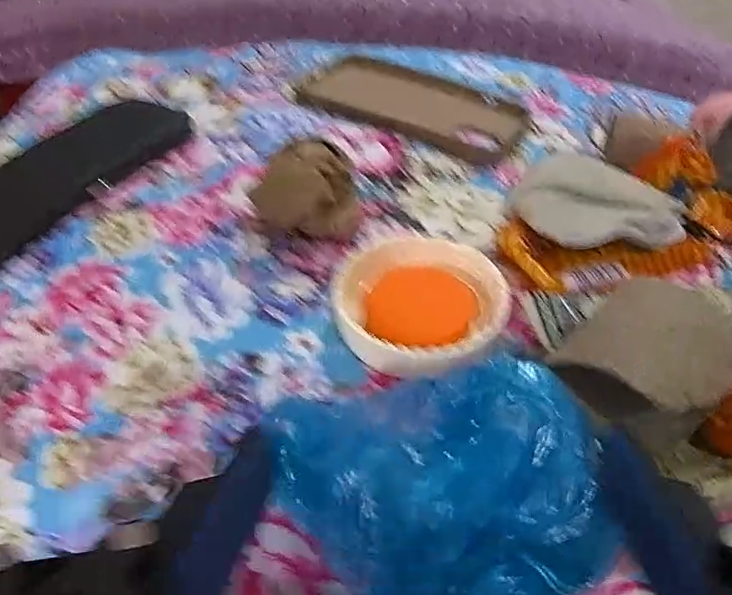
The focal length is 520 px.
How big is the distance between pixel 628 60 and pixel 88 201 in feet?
3.095

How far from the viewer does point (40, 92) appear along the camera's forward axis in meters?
0.343

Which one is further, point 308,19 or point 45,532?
point 308,19

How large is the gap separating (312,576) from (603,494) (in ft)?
0.243

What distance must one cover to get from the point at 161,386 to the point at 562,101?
0.319 meters

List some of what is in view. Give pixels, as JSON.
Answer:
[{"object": "crumpled blue plastic film", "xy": [436, 480]}]

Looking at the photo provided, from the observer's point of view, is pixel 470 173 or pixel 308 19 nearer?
pixel 470 173

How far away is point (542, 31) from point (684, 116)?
0.569 metres

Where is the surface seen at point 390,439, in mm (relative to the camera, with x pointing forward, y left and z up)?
(98, -4, -27)

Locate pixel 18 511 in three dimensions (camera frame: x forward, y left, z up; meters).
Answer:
(0.119, 0.105, -0.061)

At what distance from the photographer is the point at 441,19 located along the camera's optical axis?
821mm

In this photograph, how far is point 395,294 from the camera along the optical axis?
0.604 ft

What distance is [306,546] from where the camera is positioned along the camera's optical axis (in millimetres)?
125

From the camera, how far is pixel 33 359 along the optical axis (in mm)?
163

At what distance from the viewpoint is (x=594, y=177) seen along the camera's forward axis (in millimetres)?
234

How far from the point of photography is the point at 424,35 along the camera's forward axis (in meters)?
0.840

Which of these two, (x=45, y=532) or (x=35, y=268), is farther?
(x=35, y=268)

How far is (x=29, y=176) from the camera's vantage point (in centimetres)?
22.9
